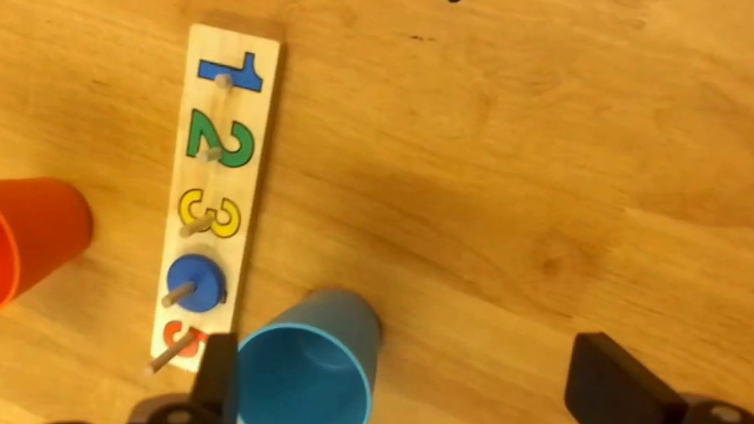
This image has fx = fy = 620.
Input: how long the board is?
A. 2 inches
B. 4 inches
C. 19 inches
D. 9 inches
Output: D. 9 inches
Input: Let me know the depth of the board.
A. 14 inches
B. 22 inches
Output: A. 14 inches
